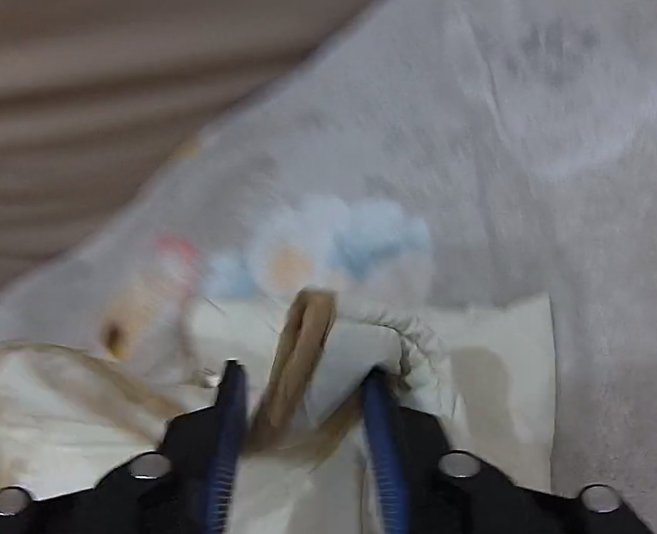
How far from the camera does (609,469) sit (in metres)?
0.15

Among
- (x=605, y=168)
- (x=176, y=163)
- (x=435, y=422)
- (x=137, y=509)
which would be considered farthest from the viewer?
(x=176, y=163)

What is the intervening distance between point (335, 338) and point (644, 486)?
133 millimetres

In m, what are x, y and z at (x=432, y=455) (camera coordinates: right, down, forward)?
(0.021, 0.037, 0.087)

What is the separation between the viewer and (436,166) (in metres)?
0.28

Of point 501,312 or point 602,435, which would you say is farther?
point 501,312

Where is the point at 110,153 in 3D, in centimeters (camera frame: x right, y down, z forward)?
(-23.9, -12.4, 47.2)

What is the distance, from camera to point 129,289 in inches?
17.18

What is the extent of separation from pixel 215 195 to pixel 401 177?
18.6 cm

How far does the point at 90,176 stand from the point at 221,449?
1.621ft

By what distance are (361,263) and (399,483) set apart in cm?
20.7

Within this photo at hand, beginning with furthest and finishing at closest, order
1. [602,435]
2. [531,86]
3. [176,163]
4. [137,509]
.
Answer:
[176,163] → [531,86] → [602,435] → [137,509]

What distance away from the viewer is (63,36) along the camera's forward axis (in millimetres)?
348

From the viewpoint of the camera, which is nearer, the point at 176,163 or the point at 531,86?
the point at 531,86

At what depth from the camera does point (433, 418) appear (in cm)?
9.8

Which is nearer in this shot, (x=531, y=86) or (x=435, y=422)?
(x=435, y=422)

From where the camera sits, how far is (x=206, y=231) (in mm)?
388

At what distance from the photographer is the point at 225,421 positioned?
9.6 cm

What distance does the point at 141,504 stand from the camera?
2.72 inches

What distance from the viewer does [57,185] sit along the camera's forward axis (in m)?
0.48

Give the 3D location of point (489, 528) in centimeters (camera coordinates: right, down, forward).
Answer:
(2.6, 4.1, 6.4)

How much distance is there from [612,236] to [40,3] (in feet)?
1.50

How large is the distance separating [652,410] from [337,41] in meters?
0.40
